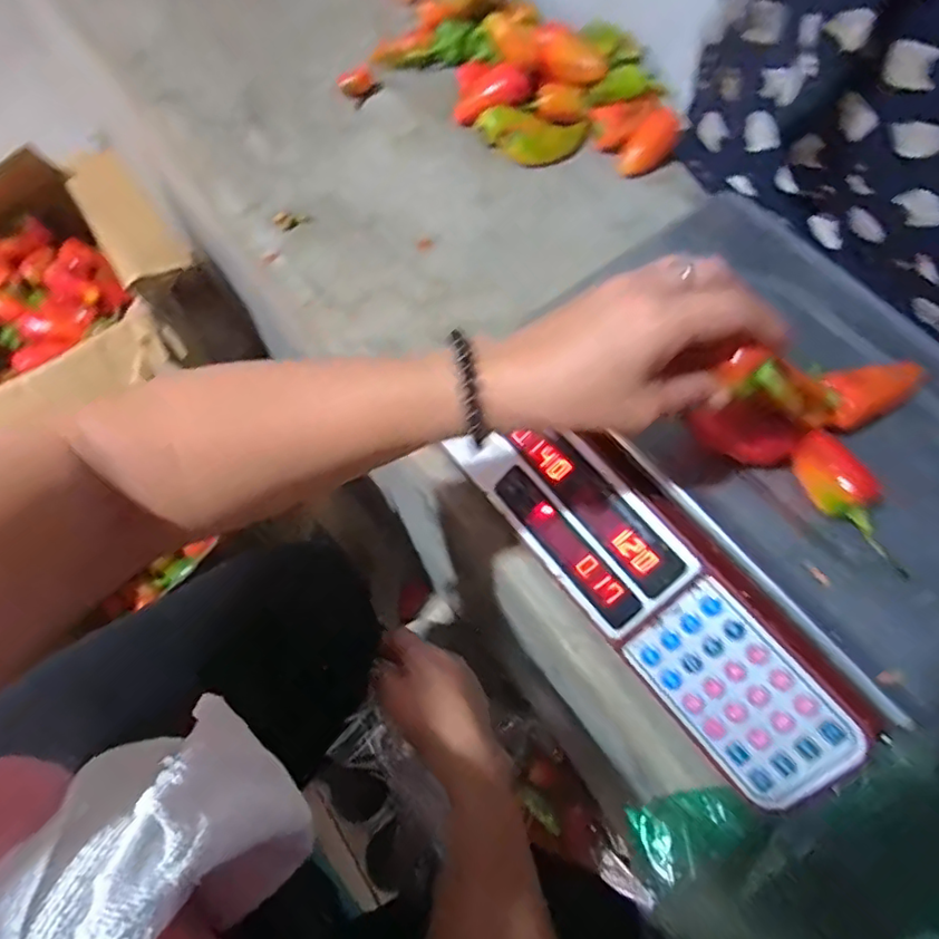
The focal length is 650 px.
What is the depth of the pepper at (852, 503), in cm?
39.2
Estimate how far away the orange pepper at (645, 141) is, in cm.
67.3
